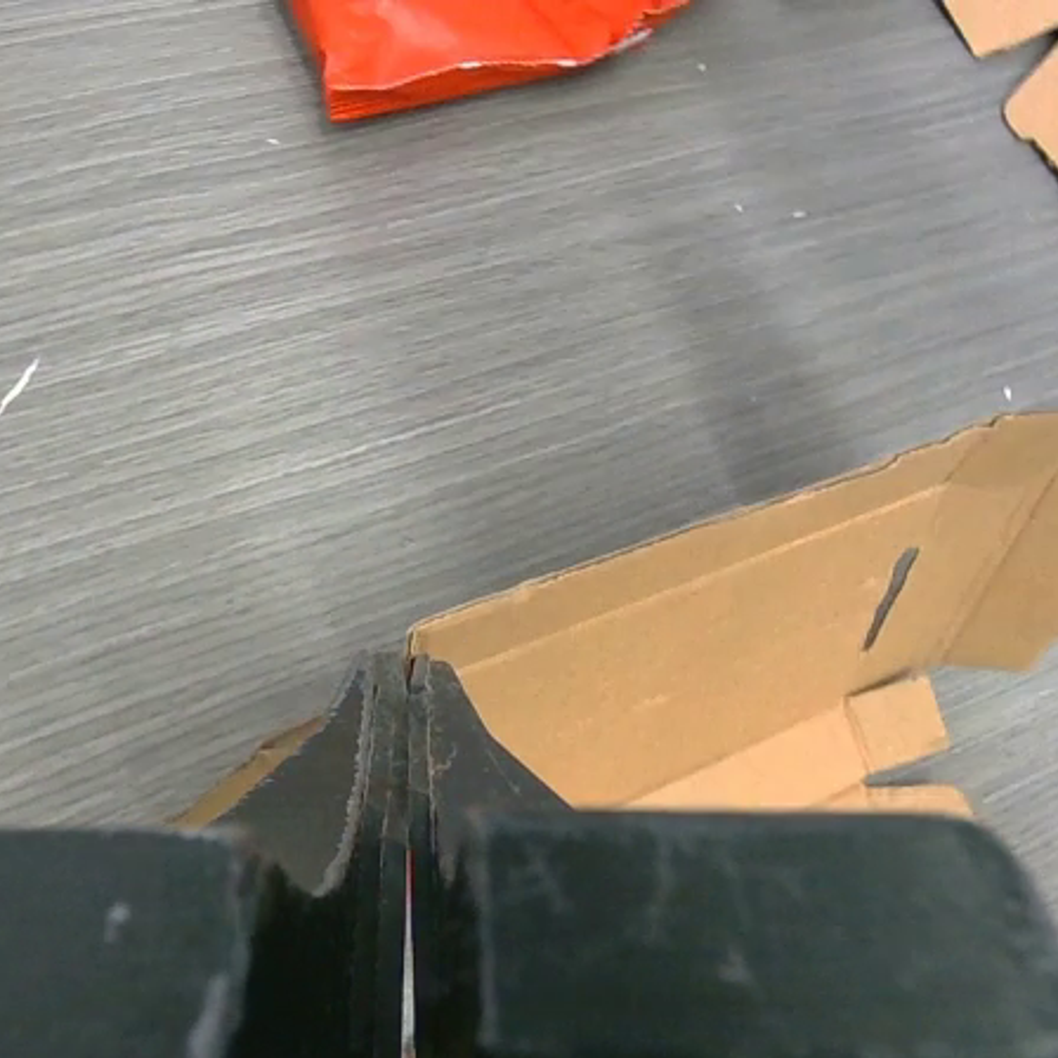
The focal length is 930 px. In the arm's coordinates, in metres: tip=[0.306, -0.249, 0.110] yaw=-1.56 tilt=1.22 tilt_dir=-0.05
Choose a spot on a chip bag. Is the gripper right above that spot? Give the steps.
Chip bag: at (390, 57)
Spot straight below the gripper: (353, 764)
Error right in the image ≈ 0.003 m
Error up in the image ≈ 0.203 m
Image right, in the arm's axes = (cos(yaw), sin(yaw)) = (cos(-1.56), sin(-1.56)) = (0.011, -1.000)
Image up, in the arm's axes = (-sin(yaw), cos(yaw)) = (1.000, 0.011)
Move = error right · image right + error up · image up = 0.003 · (0.011, -1.000) + 0.203 · (1.000, 0.011) = (0.203, -0.001) m
Goal = tip + move = (0.306, -0.249) + (0.203, -0.001) = (0.509, -0.250) m
Distance to move = √(0.203² + (-0.001)²) = 0.203 m
Lined up (within 0.02 m)? 0.203 ≥ 0.02, so no
